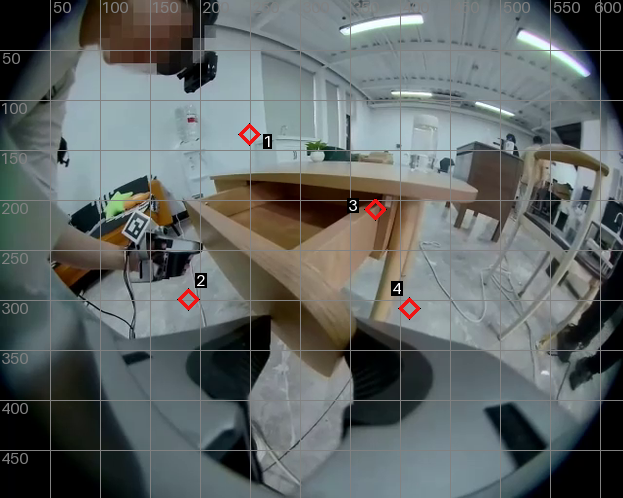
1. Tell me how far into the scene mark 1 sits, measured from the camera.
Approximately 179.7 cm
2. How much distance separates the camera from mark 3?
Approximately 17.6 cm
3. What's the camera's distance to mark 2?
Approximately 54.8 cm
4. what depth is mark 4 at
Approximately 47.1 cm
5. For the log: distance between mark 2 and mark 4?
Approximately 94.5 cm
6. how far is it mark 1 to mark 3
Approximately 249.9 cm
